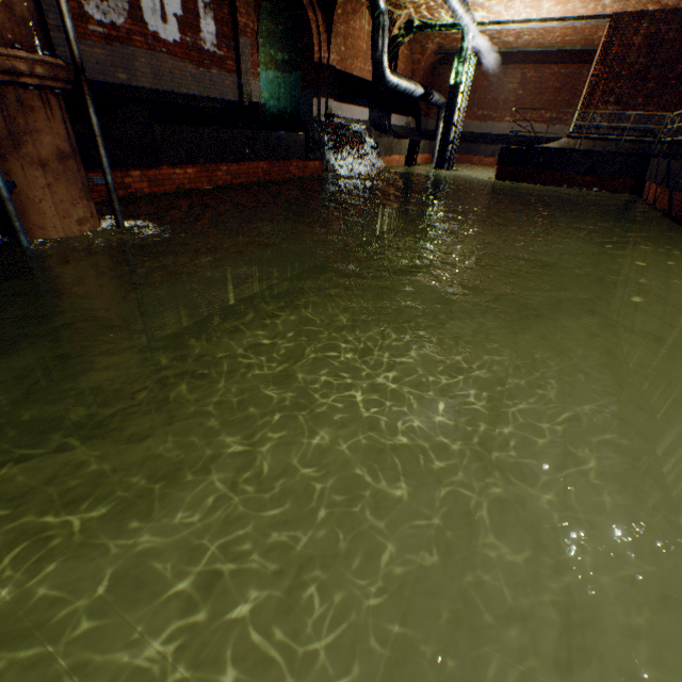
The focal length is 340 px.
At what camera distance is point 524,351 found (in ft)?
33.0

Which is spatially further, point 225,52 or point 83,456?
point 225,52

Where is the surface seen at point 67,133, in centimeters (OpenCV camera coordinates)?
(-306, -232, 382)

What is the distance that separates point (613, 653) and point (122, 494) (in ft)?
22.5

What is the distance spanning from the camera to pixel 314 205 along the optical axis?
11.8m

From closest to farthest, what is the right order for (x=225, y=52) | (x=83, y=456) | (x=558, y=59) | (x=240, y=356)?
(x=83, y=456), (x=240, y=356), (x=225, y=52), (x=558, y=59)

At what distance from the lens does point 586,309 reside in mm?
11781

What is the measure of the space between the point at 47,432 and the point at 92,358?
2.29m

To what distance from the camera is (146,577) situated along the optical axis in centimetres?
473

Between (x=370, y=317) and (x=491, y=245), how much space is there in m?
8.10

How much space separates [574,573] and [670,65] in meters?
17.6

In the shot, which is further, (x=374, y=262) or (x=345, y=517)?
(x=374, y=262)

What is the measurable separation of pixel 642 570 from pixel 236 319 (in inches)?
364

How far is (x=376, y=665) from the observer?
13.2 ft

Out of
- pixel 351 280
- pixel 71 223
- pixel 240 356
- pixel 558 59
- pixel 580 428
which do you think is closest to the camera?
pixel 71 223

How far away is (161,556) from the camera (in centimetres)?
496

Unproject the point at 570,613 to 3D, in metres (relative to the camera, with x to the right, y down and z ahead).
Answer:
(2.84, 3.37, 4.21)

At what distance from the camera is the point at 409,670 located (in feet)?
13.0

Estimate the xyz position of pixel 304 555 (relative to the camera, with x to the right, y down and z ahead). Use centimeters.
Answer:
(-55, 322, 512)

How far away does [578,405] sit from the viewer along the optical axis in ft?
24.9

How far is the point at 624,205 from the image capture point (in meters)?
12.9

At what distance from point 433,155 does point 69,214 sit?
22.0 metres

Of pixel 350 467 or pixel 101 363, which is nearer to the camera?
pixel 101 363
